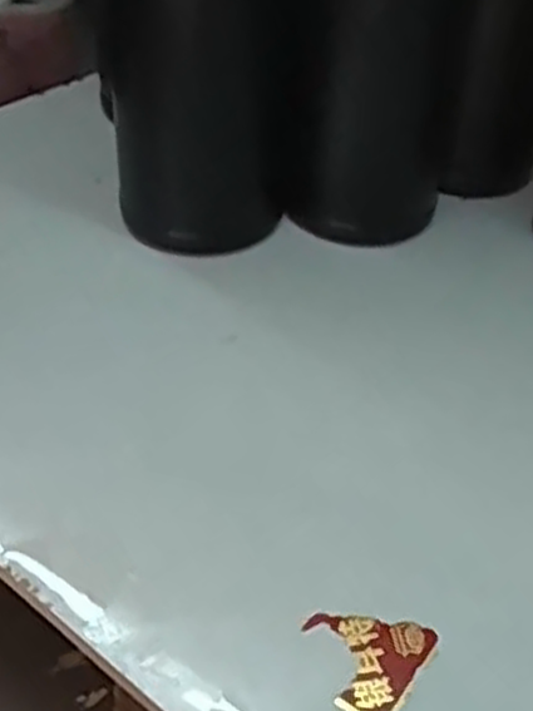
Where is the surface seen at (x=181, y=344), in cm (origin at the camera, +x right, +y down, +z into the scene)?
(-4.1, -0.5, 46.6)

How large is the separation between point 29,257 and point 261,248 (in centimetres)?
10.9

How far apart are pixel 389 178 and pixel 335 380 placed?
0.107 m

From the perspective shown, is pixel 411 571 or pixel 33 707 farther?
pixel 411 571

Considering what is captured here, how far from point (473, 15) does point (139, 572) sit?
32.5cm

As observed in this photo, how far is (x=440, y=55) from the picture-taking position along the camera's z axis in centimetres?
44.2

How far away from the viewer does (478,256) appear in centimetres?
46.3

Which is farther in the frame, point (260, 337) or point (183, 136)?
point (260, 337)

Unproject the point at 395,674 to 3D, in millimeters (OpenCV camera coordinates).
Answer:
(41, 101, 289)

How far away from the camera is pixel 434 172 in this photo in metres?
0.474

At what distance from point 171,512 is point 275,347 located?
10.3cm

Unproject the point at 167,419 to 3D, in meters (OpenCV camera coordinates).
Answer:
(-0.049, 0.033, 0.479)

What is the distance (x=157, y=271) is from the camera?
17.88 inches

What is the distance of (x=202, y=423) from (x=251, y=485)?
0.141 ft

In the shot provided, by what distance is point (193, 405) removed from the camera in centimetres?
47.6

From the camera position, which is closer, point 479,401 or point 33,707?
point 33,707

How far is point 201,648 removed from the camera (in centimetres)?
48.9

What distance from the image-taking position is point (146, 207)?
0.440 m

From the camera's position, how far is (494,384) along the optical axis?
475mm

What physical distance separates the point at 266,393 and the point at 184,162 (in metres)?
0.123

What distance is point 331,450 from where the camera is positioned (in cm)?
48.4
